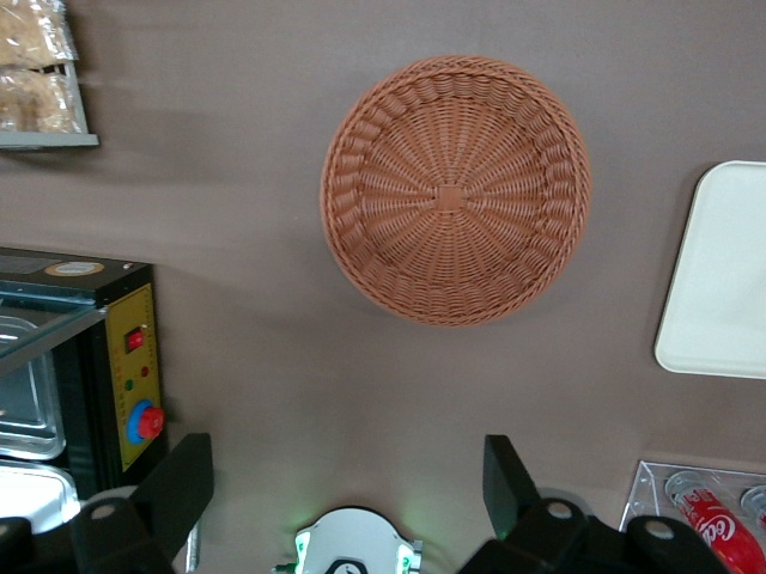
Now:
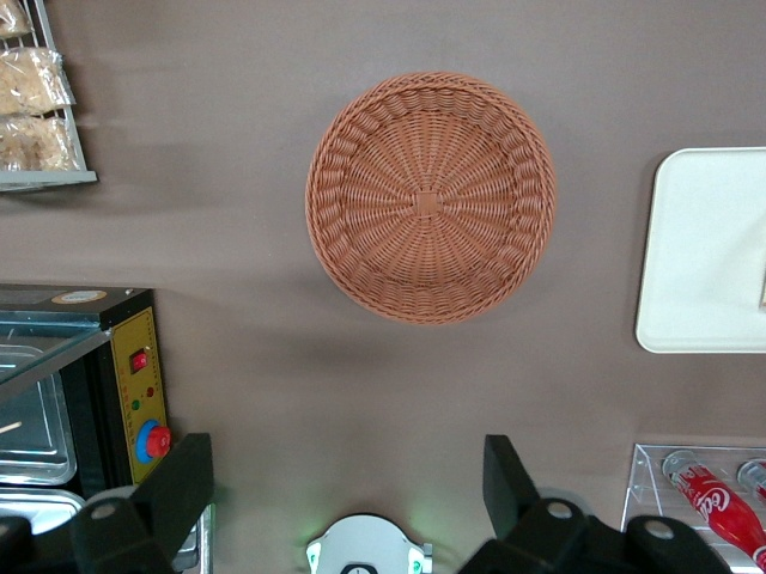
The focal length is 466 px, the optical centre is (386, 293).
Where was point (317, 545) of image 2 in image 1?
[307, 535]
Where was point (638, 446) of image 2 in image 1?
[643, 463]
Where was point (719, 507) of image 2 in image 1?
[724, 536]
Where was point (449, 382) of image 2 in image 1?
[455, 383]
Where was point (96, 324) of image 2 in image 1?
[91, 301]
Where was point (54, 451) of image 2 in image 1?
[42, 425]
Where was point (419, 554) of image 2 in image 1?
[409, 550]
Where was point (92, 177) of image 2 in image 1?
[94, 141]
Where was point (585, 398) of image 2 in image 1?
[594, 411]
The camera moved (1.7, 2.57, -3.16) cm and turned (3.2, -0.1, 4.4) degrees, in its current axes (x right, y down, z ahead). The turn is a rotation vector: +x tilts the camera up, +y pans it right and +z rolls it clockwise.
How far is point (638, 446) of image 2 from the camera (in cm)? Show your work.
Same point in image 1: (643, 463)
Lens distortion: small
With the camera's turn undone = (643, 463) rotated by (-3.2, 0.1, -4.4) degrees = (663, 472)
Shift in y = 472 - 446 = 26 px
Pixels from centre = 472 - 293 = 179 px
Depth = (focal length × move down - pixels from centre × move ahead) / shift = (466 × 2.57 - 179 × (-3.16)) / 26 = (1197.62 - (-565.64)) / 26 = 1763.26 / 26 = 67.8 cm
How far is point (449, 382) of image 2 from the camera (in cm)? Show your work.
Same point in image 1: (455, 383)
Lens distortion: small
With the camera's turn undone = (455, 383) rotated by (-3.2, 0.1, -4.4) degrees = (464, 405)
Shift in y = 405 - 382 = 23 px
Pixels from centre = 405 - 293 = 112 px
Depth = (focal length × move down - pixels from centre × move ahead) / shift = (466 × 2.57 - 112 × (-3.16)) / 23 = (1197.62 - (-353.92)) / 23 = 1551.54 / 23 = 67.5 cm
